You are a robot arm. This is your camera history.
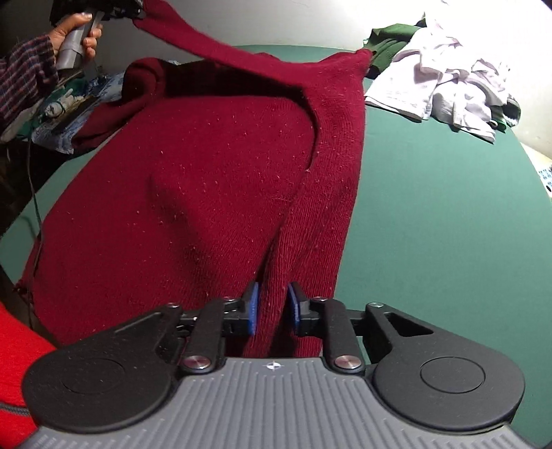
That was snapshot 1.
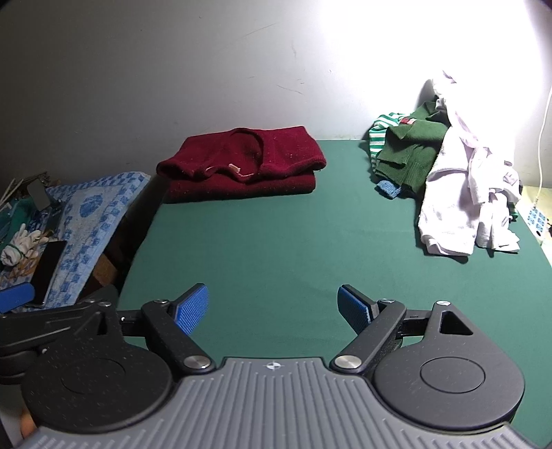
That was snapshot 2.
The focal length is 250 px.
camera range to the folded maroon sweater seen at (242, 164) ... 475 mm
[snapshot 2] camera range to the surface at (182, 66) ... 470 mm
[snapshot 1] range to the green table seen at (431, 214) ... 214 mm
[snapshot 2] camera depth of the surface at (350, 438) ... 33 mm
